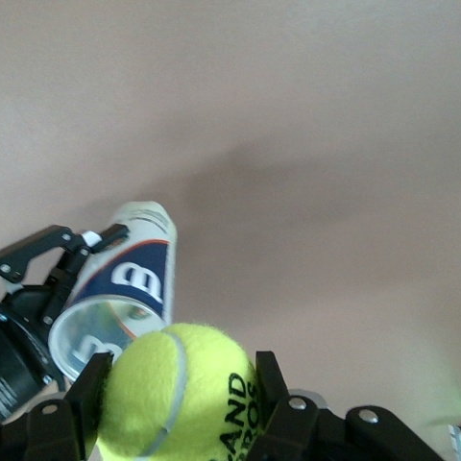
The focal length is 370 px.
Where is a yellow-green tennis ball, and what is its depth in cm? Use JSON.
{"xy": [181, 402], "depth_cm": 11.6}
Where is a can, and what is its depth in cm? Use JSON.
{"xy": [121, 300], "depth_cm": 25.3}
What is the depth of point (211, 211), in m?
0.484
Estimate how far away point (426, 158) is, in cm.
41.6
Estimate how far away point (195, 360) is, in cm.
12.6
